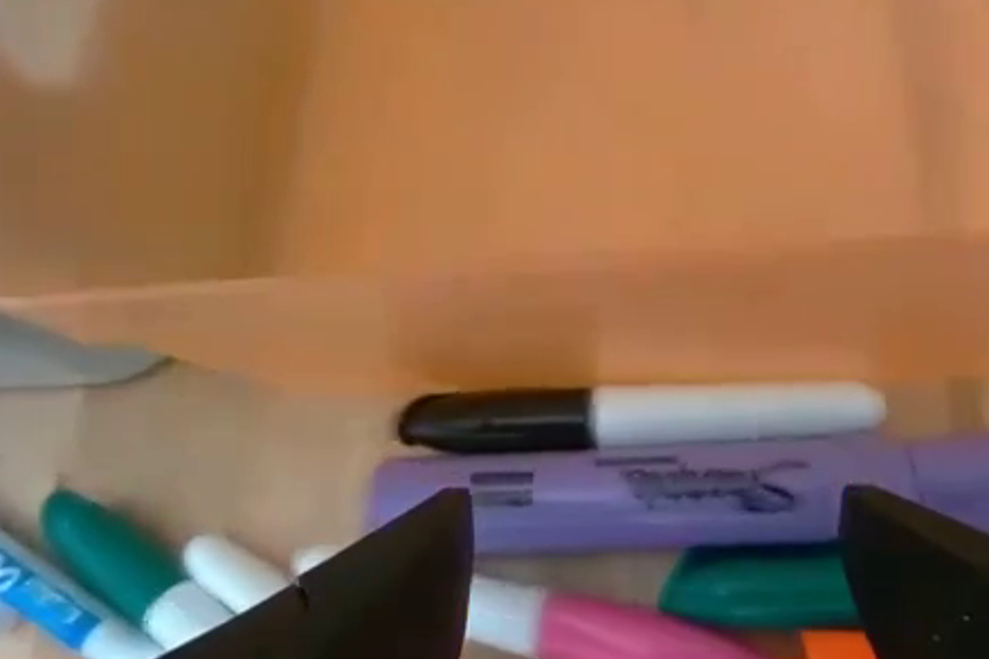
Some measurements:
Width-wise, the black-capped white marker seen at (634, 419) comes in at 10 mm.
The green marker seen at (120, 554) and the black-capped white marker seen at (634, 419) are 108 mm apart.
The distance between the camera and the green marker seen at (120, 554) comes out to 146 mm.
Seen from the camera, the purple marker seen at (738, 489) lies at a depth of 122 mm.
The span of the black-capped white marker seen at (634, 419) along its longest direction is 89 mm.
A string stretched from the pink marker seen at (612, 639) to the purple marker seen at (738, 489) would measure 32 mm.
